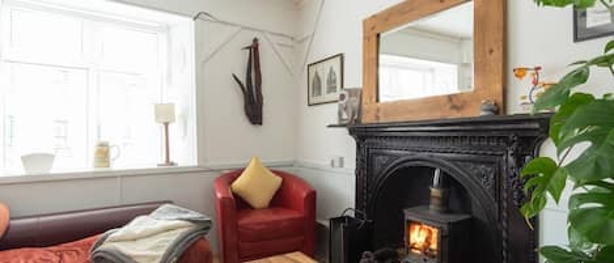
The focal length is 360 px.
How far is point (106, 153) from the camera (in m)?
3.078
